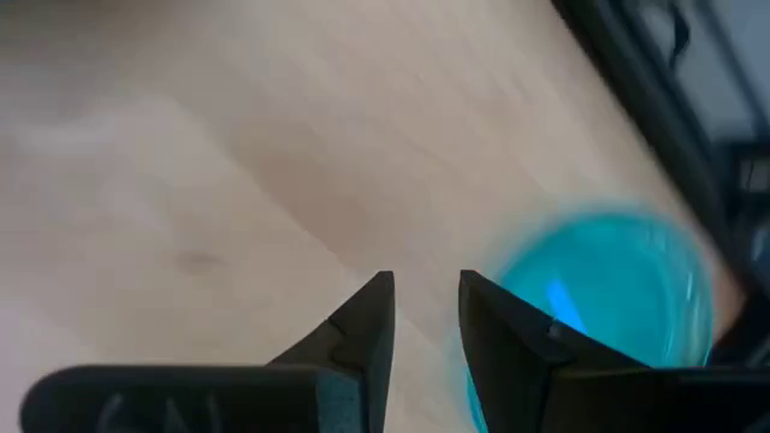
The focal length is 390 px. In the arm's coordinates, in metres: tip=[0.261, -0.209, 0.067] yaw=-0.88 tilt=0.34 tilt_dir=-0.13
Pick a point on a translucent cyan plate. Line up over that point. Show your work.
Translucent cyan plate: pixel (608, 271)
Spot straight below the gripper: (368, 238)
Error right in the picture ≈ 0.142 m
Error up in the picture ≈ -0.026 m
Picture right, in the arm's axes = (cos(yaw), sin(yaw)) = (cos(-0.88), sin(-0.88)) = (0.637, -0.771)
Picture up, in the arm's axes = (-sin(yaw), cos(yaw)) = (0.771, 0.637)
Move = error right × picture right + error up × picture up = 0.142 × (0.637, -0.771) + (-0.026) × (0.771, 0.637) = (0.070, -0.126) m
Goal = tip + move = (0.261, -0.209) + (0.070, -0.126) = (0.331, -0.335) m
Distance to move = √(0.070² + (-0.126)²) = 0.144 m
Lined up before moving (within 0.02 m)? 0.144 ≥ 0.02, so no
